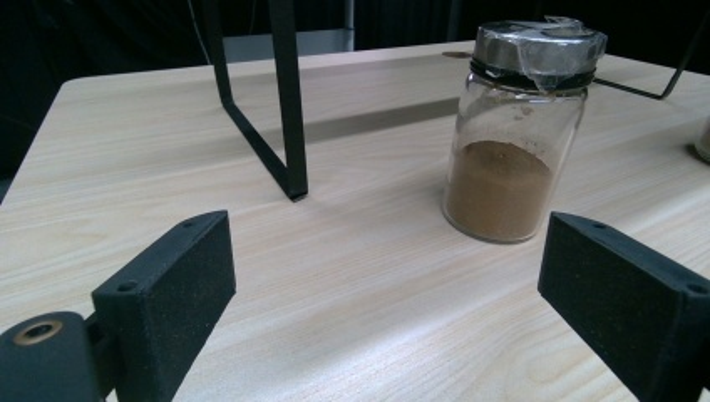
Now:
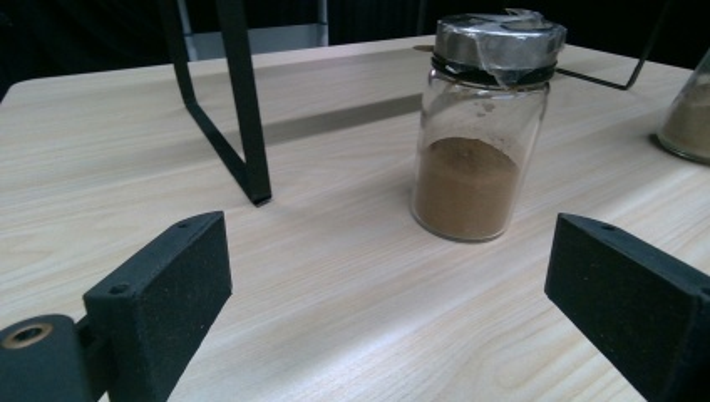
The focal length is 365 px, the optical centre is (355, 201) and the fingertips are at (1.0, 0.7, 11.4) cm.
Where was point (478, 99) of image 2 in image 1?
[516, 103]
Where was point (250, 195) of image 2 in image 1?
[287, 190]
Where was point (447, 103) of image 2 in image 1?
[484, 106]
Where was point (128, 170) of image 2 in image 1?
[170, 163]
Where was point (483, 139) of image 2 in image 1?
[516, 144]
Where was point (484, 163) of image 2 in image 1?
[518, 166]
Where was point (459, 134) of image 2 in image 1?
[493, 138]
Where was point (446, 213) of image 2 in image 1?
[478, 214]
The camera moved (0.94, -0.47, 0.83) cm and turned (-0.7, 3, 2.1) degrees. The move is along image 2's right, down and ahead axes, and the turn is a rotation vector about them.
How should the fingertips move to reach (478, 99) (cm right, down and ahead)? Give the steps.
Match in image 1: (516, 103)
Lens distortion: small, but the shift is too small to rely on once the turn is undone
Estimated depth ≈ 17.1 cm
Right of the camera = (x − centre x) × depth ÷ focal length = (478 − 355) × 17.1 ÷ 365 = 5.8 cm
Down from the camera = (y − centre y) × depth ÷ focal length = (99 − 201) × 17.1 ÷ 365 = -4.8 cm
Offset = (right, down, depth) − fingertips = (5.8, -4.8, 17.1) − (1.0, 0.7, 11.4) = (4.8, -5.5, 5.7) cm
Would the fingertips close on that exact spot? no
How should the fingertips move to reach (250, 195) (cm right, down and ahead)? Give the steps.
Match in image 1: (287, 190)
Lens distortion: small
With the camera's turn undone = (287, 190) rotated by (0.7, -3, -2.1) degrees = (267, 188)
Parallax in x = 267 − 250 = 17 px
Pixels from centre = 267 − 355 = -88 px
Depth = (focal length × move right − pixels from centre × move ahead) ÷ parallax = (365 × 0.94 − (-88) × 0.83) ÷ 17 = (343.1 − (-73.04)) ÷ 17 = 416.14 ÷ 17 = 24.5 cm
Right of the camera = (x − centre x) × depth ÷ focal length = (250 − 355) × 24.5 ÷ 365 = -7.0 cm
Down from the camera = (y − centre y) × depth ÷ focal length = (195 − 201) × 24.5 ÷ 365 = -0.4 cm
Offset = (right, down, depth) − fingertips = (-7.0, -0.4, 24.5) − (1.0, 0.7, 11.4) = (-8.0, -1.1, 13.1) cm
Would the fingertips close on that exact spot? no
